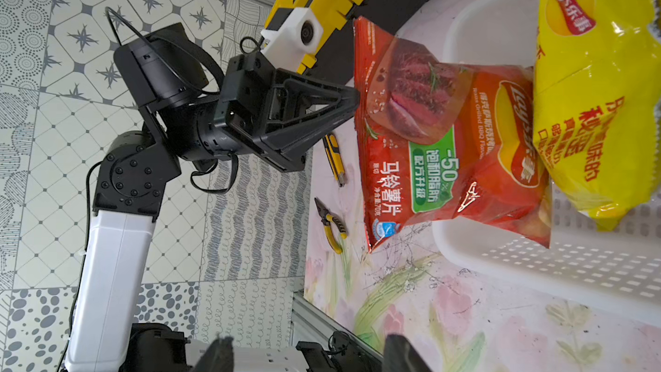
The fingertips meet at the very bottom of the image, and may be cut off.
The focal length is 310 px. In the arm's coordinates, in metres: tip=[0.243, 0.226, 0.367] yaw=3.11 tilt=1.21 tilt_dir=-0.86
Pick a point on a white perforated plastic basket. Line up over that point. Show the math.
White perforated plastic basket: at (651, 271)
Spot straight below the gripper: (631, 313)
Error right in the picture: about 0.000 m
Error up in the picture: about 0.026 m
Picture right, in the arm's axes = (cos(yaw), sin(yaw)) = (cos(3.11), sin(3.11)) = (-1.000, 0.032)
Picture up, in the arm's axes = (-sin(yaw), cos(yaw)) = (-0.032, -1.000)
Move = error right * picture right + error up * picture up = 0.000 * (-1.000, 0.032) + 0.026 * (-0.032, -1.000) = (-0.001, -0.026) m
Goal = tip + move = (0.243, 0.226) + (-0.001, -0.026) = (0.242, 0.200) m
Length of the move = sqrt((-0.001)^2 + (-0.026)^2) = 0.026 m
Lined up to begin with (within 0.02 m)? 0.026 >= 0.02, so no
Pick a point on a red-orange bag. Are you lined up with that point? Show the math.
Red-orange bag: at (474, 174)
Spot straight below the gripper: (631, 313)
Error right in the picture: about -0.048 m
Error up in the picture: about 0.093 m
Picture right, in the arm's axes = (cos(yaw), sin(yaw)) = (cos(3.11), sin(3.11)) = (-1.000, 0.032)
Picture up, in the arm's axes = (-sin(yaw), cos(yaw)) = (-0.032, -1.000)
Move = error right * picture right + error up * picture up = -0.048 * (-1.000, 0.032) + 0.093 * (-0.032, -1.000) = (0.045, -0.095) m
Goal = tip + move = (0.243, 0.226) + (0.045, -0.095) = (0.288, 0.131) m
Length of the move = sqrt(0.045^2 + (-0.095)^2) = 0.105 m
Lined up (within 0.02 m)? 0.105 >= 0.02, so no
